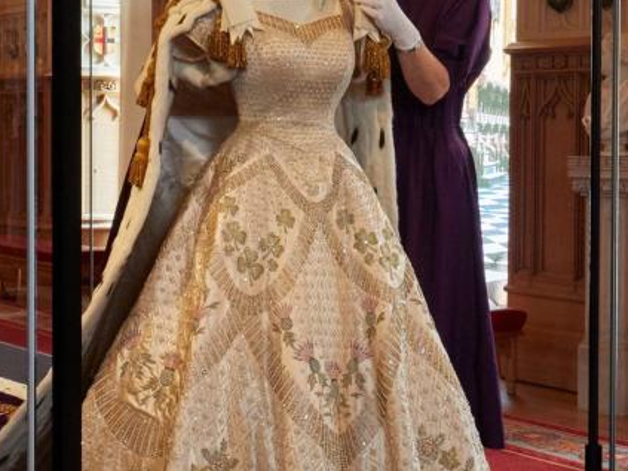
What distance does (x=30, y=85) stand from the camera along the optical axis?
2.28 meters

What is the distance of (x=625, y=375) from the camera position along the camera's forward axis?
5.95 m

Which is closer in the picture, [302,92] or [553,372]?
[302,92]

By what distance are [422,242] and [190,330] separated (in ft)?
2.51

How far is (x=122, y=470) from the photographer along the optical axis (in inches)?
122

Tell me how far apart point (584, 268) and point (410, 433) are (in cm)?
225

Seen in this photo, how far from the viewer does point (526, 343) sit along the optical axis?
4.75 meters

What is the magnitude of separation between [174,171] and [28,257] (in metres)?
1.12

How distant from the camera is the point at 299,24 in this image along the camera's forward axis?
11.5 feet

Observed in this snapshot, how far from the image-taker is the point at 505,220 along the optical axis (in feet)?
14.9

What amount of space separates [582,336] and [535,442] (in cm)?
35

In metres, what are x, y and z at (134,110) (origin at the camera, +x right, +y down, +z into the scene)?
(-0.33, -0.23, 2.90)

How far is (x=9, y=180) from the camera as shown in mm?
2304

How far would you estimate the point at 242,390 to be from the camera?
3.14 m

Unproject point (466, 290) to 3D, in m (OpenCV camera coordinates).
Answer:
(0.36, 0.13, 3.79)

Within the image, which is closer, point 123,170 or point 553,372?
point 123,170

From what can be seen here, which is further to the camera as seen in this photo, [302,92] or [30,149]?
[302,92]

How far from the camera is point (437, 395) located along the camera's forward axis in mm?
3345

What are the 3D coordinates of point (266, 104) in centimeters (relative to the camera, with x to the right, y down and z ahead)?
(-10, -28, 345)

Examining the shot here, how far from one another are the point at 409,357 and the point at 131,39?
95 cm

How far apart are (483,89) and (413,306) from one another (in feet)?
3.13

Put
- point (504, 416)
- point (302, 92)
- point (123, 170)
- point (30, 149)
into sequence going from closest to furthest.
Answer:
point (30, 149)
point (123, 170)
point (302, 92)
point (504, 416)

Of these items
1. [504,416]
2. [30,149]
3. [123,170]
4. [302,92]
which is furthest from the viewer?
[504,416]
